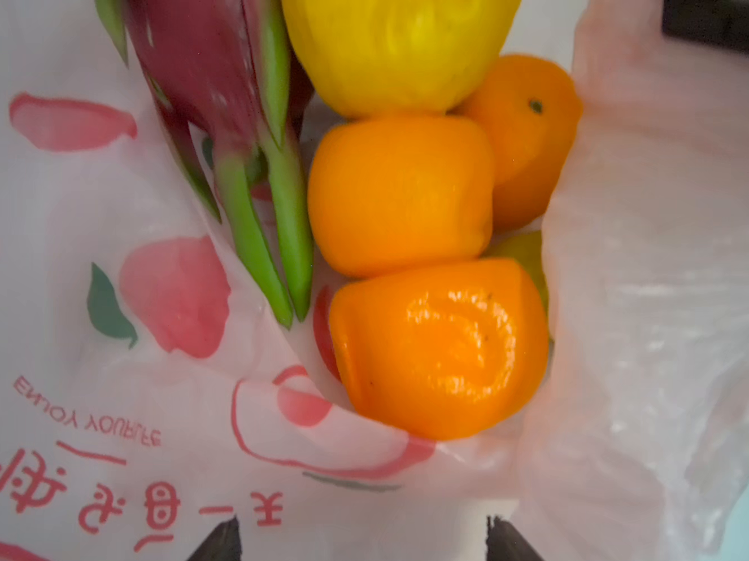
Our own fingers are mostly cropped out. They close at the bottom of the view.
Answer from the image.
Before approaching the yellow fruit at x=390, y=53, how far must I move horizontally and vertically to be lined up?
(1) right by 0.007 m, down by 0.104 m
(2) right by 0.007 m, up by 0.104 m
2
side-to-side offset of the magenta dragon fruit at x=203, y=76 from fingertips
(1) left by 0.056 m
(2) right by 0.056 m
1
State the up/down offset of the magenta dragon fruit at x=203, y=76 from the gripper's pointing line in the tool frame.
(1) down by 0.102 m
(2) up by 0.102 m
2
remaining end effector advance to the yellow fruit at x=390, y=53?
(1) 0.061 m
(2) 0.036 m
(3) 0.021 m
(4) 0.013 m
1
